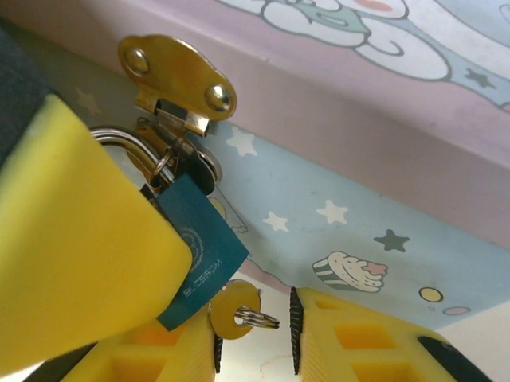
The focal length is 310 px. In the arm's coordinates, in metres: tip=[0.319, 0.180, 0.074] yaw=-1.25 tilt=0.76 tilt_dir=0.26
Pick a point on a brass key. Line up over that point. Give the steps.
Brass key: at (231, 309)
Spot straight below the gripper: (257, 303)
Offset right in the image ≈ -0.008 m
Offset up in the image ≈ -0.001 m
Image right, in the arm's axes = (cos(yaw), sin(yaw)) = (cos(-1.25), sin(-1.25)) = (0.315, -0.949)
Image up, in the arm's axes = (-sin(yaw), cos(yaw)) = (0.949, 0.315)
Move = offset right × image right + offset up × image up = -0.008 × (0.315, -0.949) + (-0.001) × (0.949, 0.315) = (-0.003, 0.007) m
New position = tip + move = (0.319, 0.180) + (-0.003, 0.007) = (0.316, 0.187) m
Length of the move = √((-0.003)² + 0.007²) = 0.008 m
Lined up already (within 0.02 m)? 0.008 < 0.02, so yes
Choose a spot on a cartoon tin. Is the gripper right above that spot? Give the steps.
Cartoon tin: at (358, 207)
Spot straight below the gripper: (257, 303)
Offset right in the image ≈ 0.019 m
Offset up in the image ≈ 0.021 m
Image right, in the arm's axes = (cos(yaw), sin(yaw)) = (cos(-1.25), sin(-1.25)) = (0.315, -0.949)
Image up, in the arm's axes = (-sin(yaw), cos(yaw)) = (0.949, 0.315)
Move = offset right × image right + offset up × image up = 0.019 × (0.315, -0.949) + 0.021 × (0.949, 0.315) = (0.026, -0.011) m
New position = tip + move = (0.319, 0.180) + (0.026, -0.011) = (0.345, 0.169) m
Length of the move = √(0.026² + (-0.011)²) = 0.028 m
Lined up (within 0.02 m)? 0.028 ≥ 0.02, so no
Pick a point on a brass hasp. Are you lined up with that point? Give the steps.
Brass hasp: at (179, 79)
Spot straight below the gripper: (257, 303)
Offset right in the image ≈ -0.017 m
Offset up in the image ≈ 0.038 m
Image right, in the arm's axes = (cos(yaw), sin(yaw)) = (cos(-1.25), sin(-1.25)) = (0.315, -0.949)
Image up, in the arm's axes = (-sin(yaw), cos(yaw)) = (0.949, 0.315)
Move = offset right × image right + offset up × image up = -0.017 × (0.315, -0.949) + 0.038 × (0.949, 0.315) = (0.031, 0.028) m
New position = tip + move = (0.319, 0.180) + (0.031, 0.028) = (0.350, 0.208) m
Length of the move = √(0.031² + 0.028²) = 0.042 m
Lined up (within 0.02 m)? 0.042 ≥ 0.02, so no
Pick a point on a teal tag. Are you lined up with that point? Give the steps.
Teal tag: at (199, 247)
Spot straight below the gripper: (257, 303)
Offset right in the image ≈ -0.015 m
Offset up in the image ≈ 0.013 m
Image right, in the arm's axes = (cos(yaw), sin(yaw)) = (cos(-1.25), sin(-1.25)) = (0.315, -0.949)
Image up, in the arm's axes = (-sin(yaw), cos(yaw)) = (0.949, 0.315)
Move = offset right × image right + offset up × image up = -0.015 × (0.315, -0.949) + 0.013 × (0.949, 0.315) = (0.008, 0.018) m
New position = tip + move = (0.319, 0.180) + (0.008, 0.018) = (0.327, 0.198) m
Length of the move = √(0.008² + 0.018²) = 0.01970 m
Lined up (within 0.02 m)? 0.01970 < 0.02, so yes
